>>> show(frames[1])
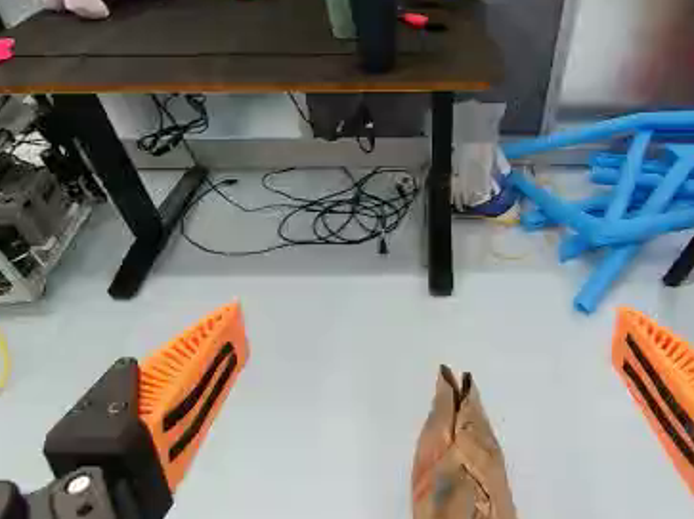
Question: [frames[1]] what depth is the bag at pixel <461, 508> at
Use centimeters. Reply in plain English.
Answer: It's roughly 66.3 centimeters from the lens.

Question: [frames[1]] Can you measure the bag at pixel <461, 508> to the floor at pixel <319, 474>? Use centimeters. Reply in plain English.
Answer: 40.2 centimeters

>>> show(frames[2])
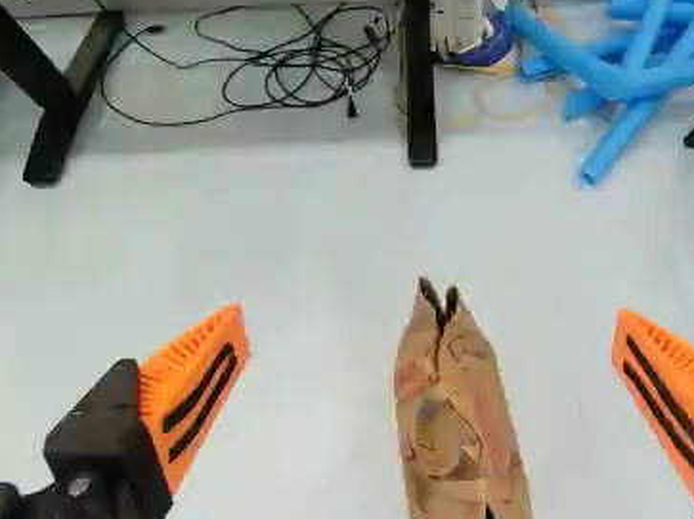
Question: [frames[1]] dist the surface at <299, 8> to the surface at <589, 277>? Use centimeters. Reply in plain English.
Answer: approx 102.0 centimeters

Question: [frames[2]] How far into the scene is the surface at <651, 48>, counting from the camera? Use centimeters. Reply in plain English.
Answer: Close to 91.2 centimeters.

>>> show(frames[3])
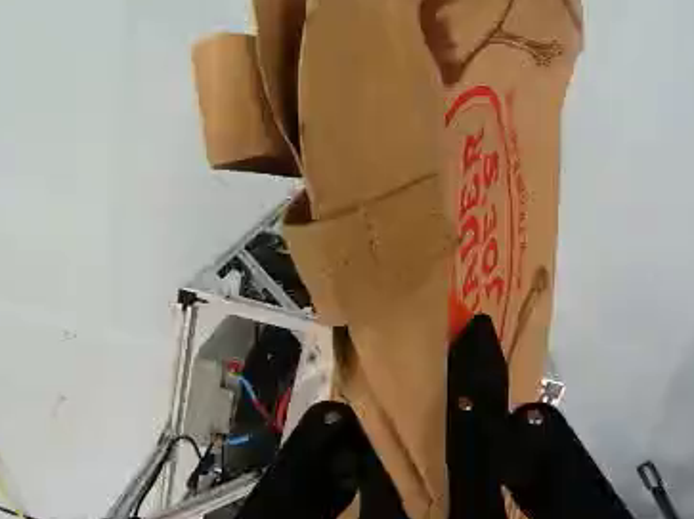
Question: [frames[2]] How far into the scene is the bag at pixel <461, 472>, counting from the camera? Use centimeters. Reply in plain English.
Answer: It's 52.8 centimeters away.

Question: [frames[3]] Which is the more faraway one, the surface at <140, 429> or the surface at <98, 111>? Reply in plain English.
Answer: I think the surface at <140, 429>.

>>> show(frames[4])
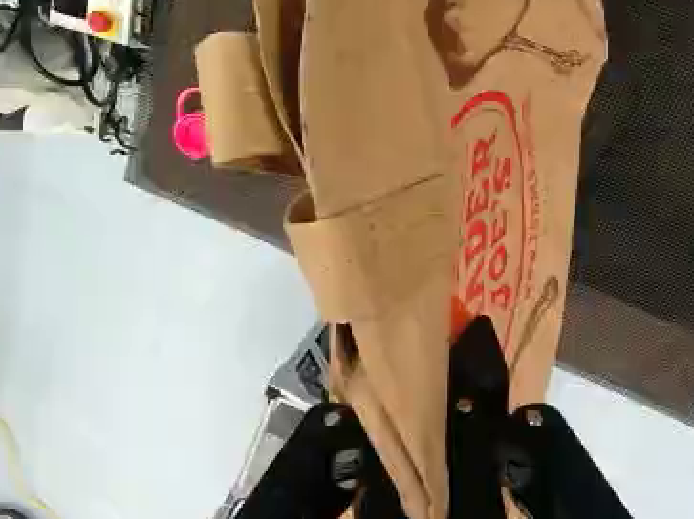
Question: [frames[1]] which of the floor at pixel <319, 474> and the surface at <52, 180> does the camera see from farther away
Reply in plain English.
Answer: That's the surface at <52, 180>.

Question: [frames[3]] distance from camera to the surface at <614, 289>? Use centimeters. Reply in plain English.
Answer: Roughly 111.6 centimeters from the viewpoint.

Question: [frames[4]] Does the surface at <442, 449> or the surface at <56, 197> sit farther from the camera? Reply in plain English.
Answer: The surface at <56, 197> sits farther back.

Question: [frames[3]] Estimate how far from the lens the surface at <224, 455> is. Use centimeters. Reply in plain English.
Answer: Close to 87.6 centimeters.

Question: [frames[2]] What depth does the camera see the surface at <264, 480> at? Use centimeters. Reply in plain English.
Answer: The depth is 83.9 centimeters.

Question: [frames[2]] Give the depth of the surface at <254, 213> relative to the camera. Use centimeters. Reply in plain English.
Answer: I'd say 106.8 centimeters.

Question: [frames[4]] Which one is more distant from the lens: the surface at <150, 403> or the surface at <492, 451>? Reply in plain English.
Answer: It would be the surface at <150, 403>.

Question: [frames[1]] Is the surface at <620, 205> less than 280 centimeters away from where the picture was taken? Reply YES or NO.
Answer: YES

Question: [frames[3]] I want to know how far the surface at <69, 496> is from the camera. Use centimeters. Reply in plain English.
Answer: The camera is 174.7 centimeters from the surface at <69, 496>.

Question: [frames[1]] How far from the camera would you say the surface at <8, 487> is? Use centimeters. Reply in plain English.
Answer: It's about 12.6 centimeters away.

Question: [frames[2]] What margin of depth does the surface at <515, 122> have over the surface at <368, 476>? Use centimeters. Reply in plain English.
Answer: Just about 24.8 centimeters.

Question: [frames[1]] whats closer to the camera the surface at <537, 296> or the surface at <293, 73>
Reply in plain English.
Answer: The surface at <293, 73> is closer to the camera.

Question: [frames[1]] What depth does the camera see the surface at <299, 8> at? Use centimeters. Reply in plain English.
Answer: Around 111.2 centimeters.

